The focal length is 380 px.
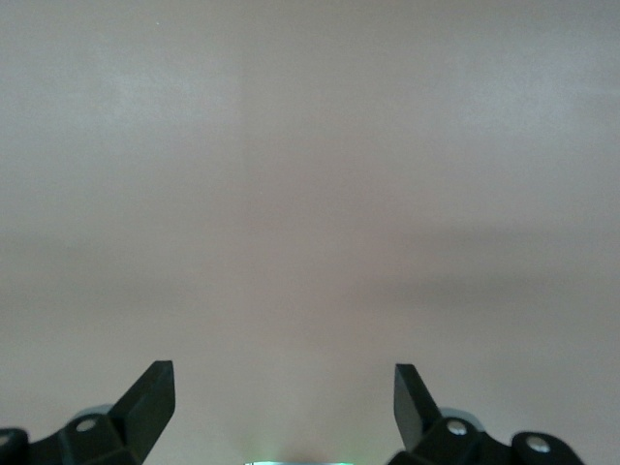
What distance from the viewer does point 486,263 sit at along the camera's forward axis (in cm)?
57.1

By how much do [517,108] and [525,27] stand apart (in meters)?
0.102

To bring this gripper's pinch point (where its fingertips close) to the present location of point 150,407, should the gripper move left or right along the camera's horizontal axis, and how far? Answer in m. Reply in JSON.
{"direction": "left", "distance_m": 0.045}

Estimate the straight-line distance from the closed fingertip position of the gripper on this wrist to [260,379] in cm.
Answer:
49.7

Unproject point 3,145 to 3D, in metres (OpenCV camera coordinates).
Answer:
(-0.445, -0.127, 0.535)

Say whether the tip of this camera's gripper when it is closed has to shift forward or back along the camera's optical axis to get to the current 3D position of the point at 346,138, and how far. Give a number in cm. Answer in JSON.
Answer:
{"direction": "forward", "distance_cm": 36.6}

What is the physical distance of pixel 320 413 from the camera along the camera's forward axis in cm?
63.5

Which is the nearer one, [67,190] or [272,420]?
[67,190]

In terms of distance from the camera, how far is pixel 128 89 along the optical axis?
51.6 cm

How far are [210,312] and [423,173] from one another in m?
0.388

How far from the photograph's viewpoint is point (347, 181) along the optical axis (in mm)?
544

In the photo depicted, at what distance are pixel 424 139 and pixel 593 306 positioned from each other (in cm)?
38.2

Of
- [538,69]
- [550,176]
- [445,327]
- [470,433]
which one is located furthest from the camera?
[445,327]

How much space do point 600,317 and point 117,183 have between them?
2.535 ft

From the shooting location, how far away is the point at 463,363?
61.0 centimetres

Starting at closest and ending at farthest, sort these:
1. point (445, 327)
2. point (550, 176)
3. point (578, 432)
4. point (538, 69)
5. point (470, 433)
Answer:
point (470, 433)
point (538, 69)
point (550, 176)
point (445, 327)
point (578, 432)

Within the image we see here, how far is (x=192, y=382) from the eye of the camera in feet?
2.040

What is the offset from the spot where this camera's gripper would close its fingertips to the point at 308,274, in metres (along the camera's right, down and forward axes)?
(0.005, 0.003, 0.414)

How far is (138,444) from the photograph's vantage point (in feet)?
0.394

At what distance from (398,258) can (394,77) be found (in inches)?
10.20

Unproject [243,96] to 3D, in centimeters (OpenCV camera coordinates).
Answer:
(-9.5, -19.1, 51.8)

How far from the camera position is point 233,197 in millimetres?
551

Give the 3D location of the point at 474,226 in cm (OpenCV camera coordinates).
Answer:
(24.1, -1.2, 55.8)

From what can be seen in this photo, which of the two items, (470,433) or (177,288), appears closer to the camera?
(470,433)

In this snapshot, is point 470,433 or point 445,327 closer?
point 470,433

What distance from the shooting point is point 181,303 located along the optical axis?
1.936 feet

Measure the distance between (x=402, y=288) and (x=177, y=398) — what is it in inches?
16.44
